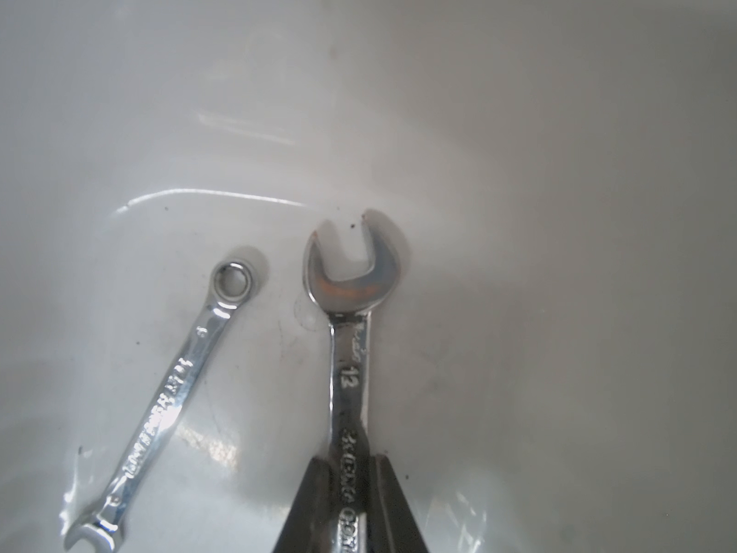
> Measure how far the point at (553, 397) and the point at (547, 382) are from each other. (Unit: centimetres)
0.5
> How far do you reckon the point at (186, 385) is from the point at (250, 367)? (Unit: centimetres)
1.9
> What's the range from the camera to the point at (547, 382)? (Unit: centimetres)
9.8
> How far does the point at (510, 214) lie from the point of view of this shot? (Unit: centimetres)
9.1
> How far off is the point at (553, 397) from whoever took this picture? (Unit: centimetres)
9.9
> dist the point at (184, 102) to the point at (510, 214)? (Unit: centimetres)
9.3
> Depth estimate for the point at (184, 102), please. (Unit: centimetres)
7.9
